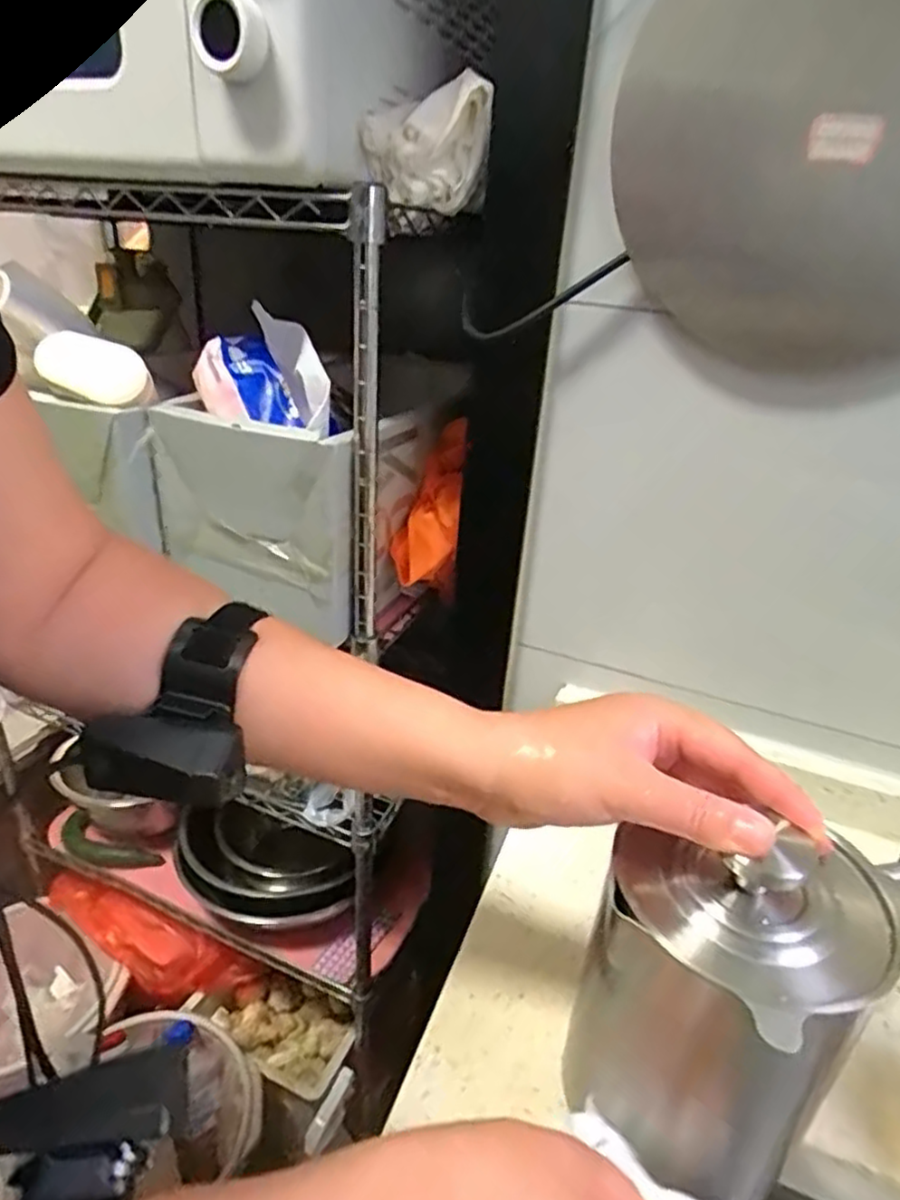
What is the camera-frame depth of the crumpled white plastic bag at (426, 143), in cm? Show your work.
Edges: (457, 76), (456, 215)
Physical size parallel to the image plane ≈ 9.9 cm
Apparent size = √((457 - 456)² + (215 - 76)²) = 139 px
Focal length ≈ 690 px
Depth = focal length · physical size / apparent size = 690 · 9.9 / 139 = 49.1 cm
